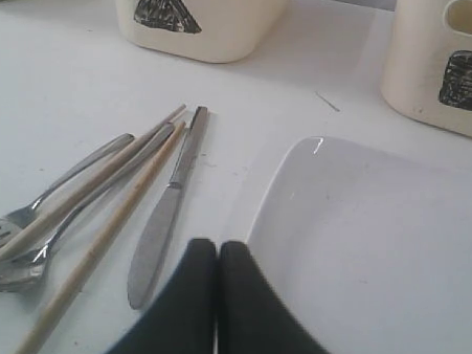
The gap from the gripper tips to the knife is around 238 mm.
